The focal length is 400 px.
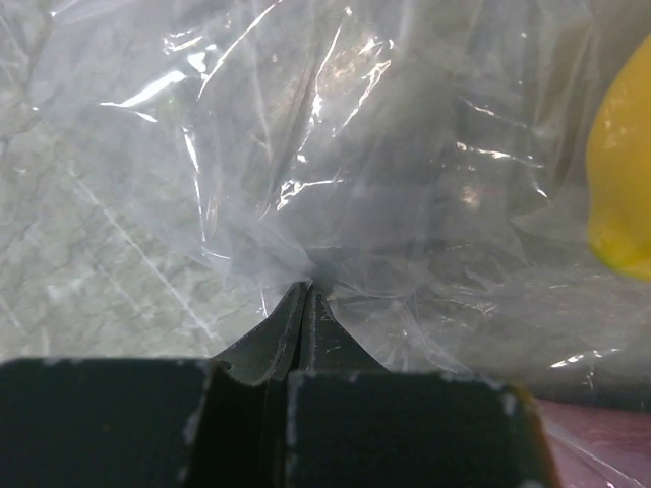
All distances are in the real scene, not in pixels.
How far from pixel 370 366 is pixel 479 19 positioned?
0.094m

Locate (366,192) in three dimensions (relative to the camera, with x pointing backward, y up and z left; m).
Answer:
(-0.131, 0.018, -0.014)

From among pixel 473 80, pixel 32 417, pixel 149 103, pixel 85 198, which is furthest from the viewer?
pixel 85 198

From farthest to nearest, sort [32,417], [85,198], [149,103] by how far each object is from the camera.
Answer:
[85,198], [149,103], [32,417]

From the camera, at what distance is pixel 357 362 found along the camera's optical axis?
0.080 meters

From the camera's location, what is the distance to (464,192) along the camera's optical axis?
125 mm

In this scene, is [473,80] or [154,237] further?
[154,237]

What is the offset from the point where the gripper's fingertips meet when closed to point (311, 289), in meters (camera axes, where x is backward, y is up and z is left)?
(0.008, 0.003, -0.002)

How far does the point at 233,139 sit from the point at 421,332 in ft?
0.320

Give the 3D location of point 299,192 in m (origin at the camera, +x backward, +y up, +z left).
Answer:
(-0.136, 0.018, 0.008)

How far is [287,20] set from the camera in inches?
4.50

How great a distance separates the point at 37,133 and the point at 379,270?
0.138 m

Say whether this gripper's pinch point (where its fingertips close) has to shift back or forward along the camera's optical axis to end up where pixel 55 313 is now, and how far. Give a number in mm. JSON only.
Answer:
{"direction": "forward", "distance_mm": 39}

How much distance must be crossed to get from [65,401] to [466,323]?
135mm

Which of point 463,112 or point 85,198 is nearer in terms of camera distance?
point 463,112

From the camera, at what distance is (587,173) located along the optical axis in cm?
11.1

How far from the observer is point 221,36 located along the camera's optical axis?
12.0cm

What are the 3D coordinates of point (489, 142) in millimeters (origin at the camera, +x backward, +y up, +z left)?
(-117, 31, -49)

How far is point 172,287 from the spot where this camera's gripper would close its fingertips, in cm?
6.0

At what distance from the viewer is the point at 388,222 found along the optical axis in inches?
5.28

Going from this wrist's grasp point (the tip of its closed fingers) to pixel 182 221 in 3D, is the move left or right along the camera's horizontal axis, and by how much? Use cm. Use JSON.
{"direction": "left", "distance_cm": 4.8}

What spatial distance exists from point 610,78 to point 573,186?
0.097 ft

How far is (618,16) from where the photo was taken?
0.098 metres

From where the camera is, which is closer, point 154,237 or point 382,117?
point 382,117

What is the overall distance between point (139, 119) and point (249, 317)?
8.5cm

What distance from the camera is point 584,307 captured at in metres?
0.133

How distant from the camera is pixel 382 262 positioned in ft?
0.463
